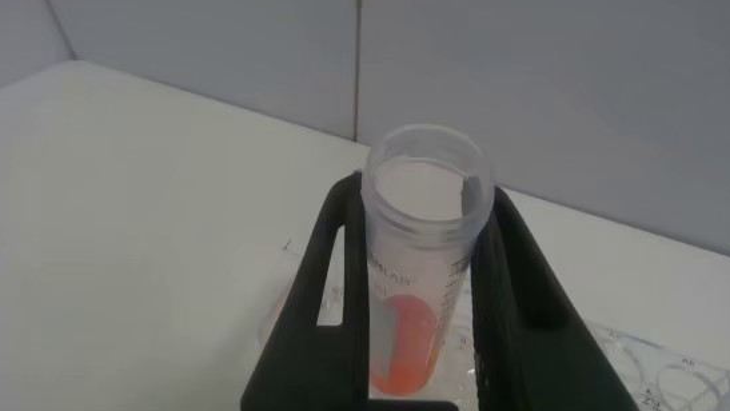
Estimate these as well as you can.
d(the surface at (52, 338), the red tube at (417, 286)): 11.6 inches
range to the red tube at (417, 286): 4.5 inches
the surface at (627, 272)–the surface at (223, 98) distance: 17.4 inches
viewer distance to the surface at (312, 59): 16.5 inches
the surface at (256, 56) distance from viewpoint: 17.4 inches
